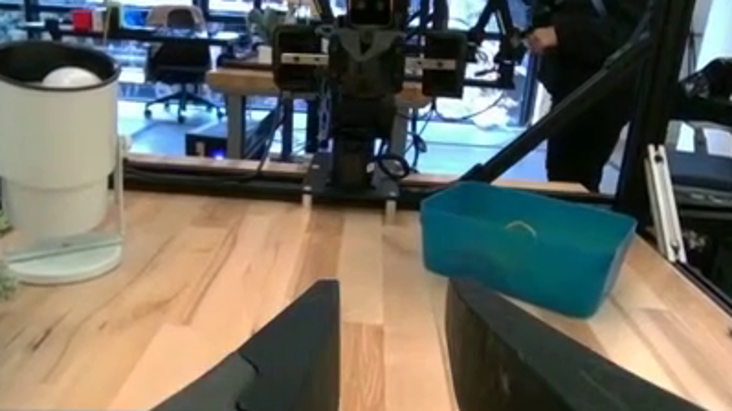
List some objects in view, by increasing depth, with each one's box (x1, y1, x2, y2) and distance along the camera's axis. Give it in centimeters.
- white ball: [42, 66, 101, 88]; 50.7 cm
- teal plastic bin: [422, 183, 635, 317]; 51.5 cm
- black office chair: [145, 6, 224, 123]; 404.7 cm
- red mug: [72, 9, 94, 31]; 407.3 cm

